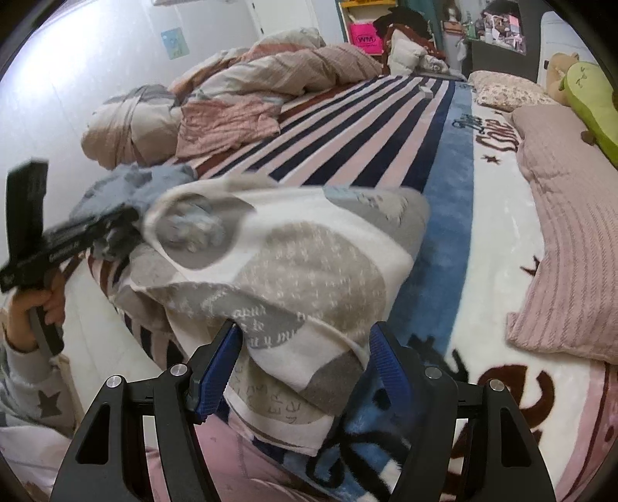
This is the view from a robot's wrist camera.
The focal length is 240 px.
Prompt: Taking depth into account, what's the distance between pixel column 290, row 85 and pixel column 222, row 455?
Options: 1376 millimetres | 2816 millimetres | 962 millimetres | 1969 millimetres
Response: 962 millimetres

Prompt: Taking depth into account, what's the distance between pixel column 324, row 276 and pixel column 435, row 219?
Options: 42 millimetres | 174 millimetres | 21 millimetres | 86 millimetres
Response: 174 millimetres

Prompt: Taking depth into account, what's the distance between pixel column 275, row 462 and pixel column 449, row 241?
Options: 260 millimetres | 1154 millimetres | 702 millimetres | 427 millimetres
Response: 260 millimetres

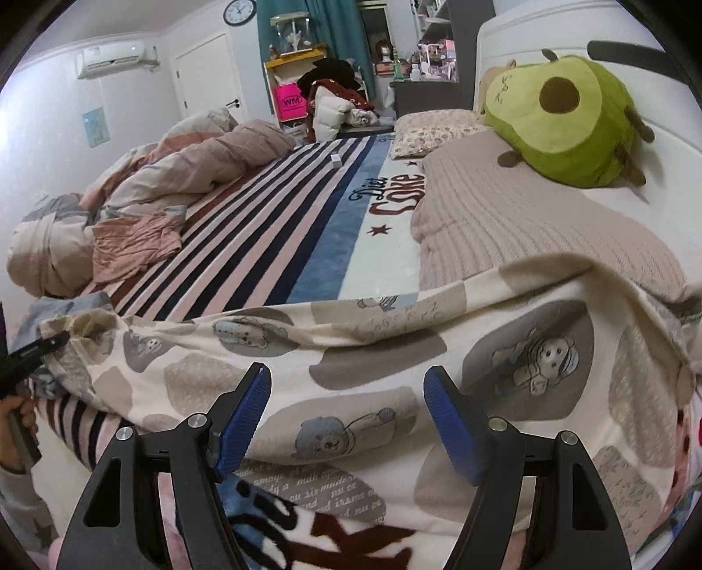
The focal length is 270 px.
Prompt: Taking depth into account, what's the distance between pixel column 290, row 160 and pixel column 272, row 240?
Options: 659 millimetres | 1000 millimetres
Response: 659 millimetres

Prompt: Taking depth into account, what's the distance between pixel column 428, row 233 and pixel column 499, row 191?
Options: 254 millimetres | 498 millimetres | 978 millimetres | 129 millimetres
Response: 129 millimetres

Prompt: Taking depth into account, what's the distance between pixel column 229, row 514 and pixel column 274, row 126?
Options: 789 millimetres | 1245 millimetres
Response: 1245 millimetres

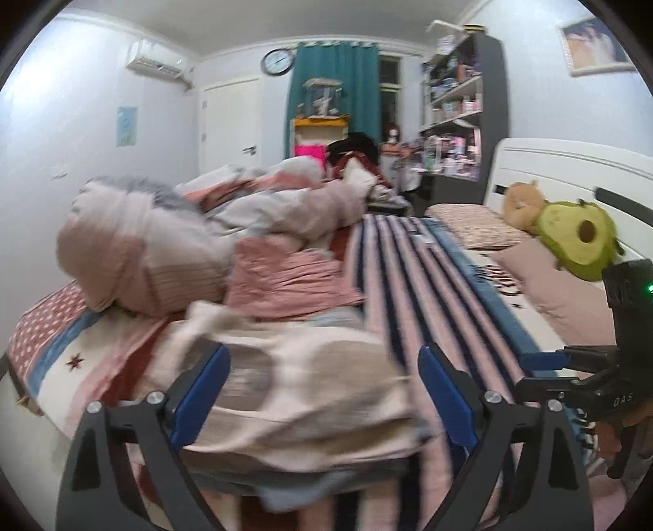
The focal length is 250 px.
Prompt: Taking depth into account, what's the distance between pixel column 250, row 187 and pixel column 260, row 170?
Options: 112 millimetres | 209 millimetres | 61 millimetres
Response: 112 millimetres

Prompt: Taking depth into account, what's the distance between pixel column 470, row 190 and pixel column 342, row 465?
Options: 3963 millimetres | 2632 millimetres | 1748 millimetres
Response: 1748 millimetres

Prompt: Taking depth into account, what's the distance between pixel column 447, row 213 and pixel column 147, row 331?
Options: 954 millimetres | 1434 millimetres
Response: 1434 millimetres

